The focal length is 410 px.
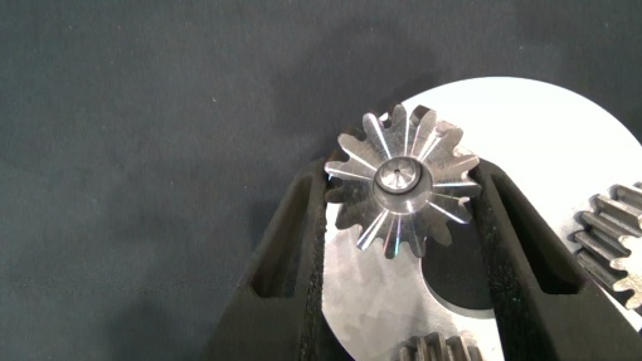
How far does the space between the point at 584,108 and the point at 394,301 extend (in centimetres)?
9.7

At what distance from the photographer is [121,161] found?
0.17 meters

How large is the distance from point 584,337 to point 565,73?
4.41 inches

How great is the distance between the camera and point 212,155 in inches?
6.63

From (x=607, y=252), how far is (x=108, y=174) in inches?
7.52

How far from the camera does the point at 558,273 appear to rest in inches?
3.04

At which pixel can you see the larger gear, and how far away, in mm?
(419,152), 106 mm

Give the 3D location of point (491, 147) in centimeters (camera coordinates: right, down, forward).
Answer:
(6.0, -1.2, 14.0)

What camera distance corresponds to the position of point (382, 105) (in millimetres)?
154

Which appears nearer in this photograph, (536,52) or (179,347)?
(536,52)

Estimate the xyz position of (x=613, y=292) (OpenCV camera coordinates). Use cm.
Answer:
(9.9, 3.8, 12.8)

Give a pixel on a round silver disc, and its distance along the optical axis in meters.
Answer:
(543, 127), 0.136 meters

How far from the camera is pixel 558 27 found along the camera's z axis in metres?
0.14

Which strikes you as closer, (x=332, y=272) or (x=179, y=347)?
(x=332, y=272)

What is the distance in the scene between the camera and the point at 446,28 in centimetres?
14.5

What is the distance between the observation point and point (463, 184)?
104 mm

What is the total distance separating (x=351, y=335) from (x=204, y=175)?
0.285 feet

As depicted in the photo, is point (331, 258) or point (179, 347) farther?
point (179, 347)

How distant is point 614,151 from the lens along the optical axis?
0.437 feet
